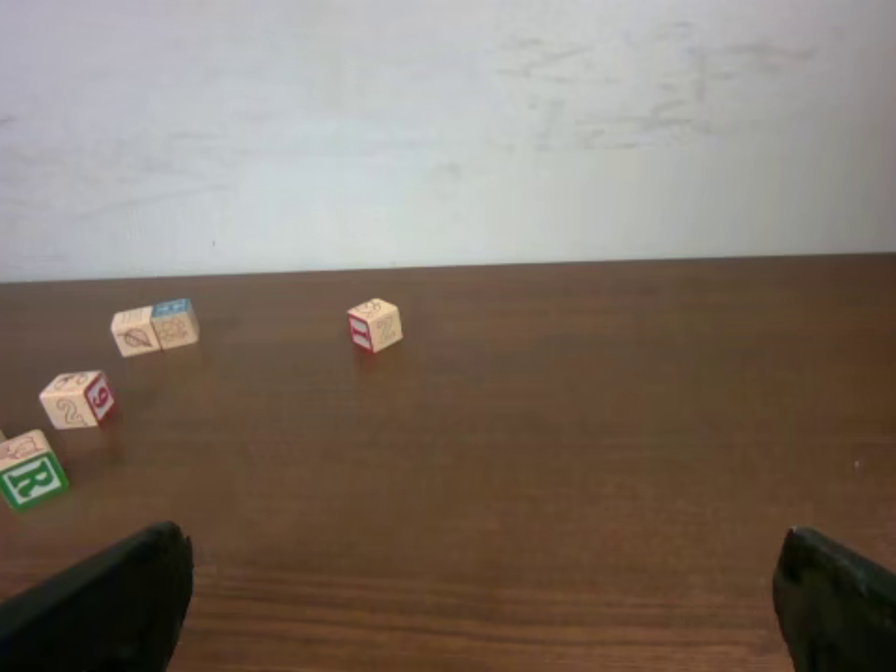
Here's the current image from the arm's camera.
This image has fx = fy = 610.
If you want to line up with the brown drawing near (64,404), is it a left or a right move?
Should be left.
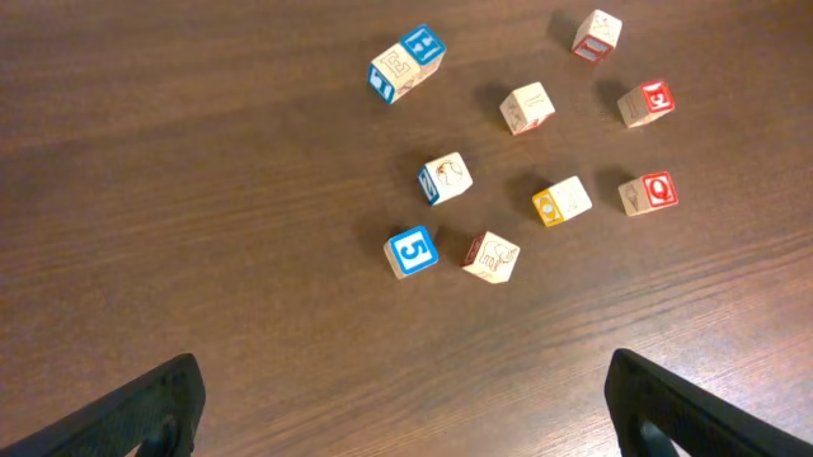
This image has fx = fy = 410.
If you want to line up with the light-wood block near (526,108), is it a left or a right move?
Should be right.
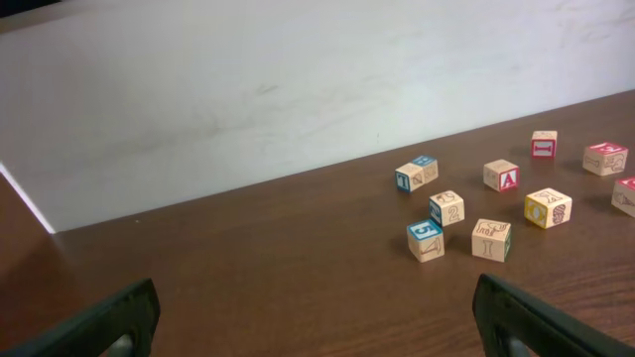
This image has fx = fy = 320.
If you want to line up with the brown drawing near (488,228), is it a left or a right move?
Should be right.
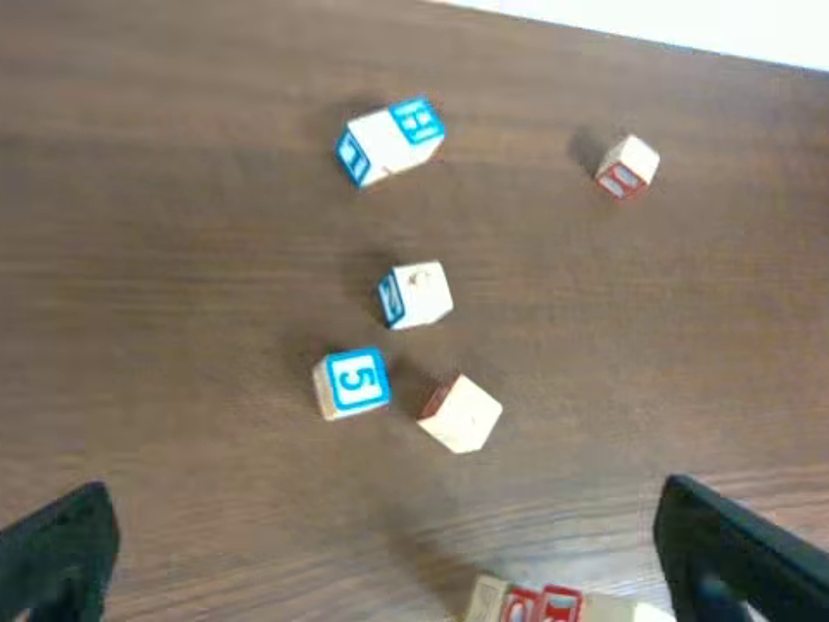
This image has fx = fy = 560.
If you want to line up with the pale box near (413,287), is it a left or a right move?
Should be right.
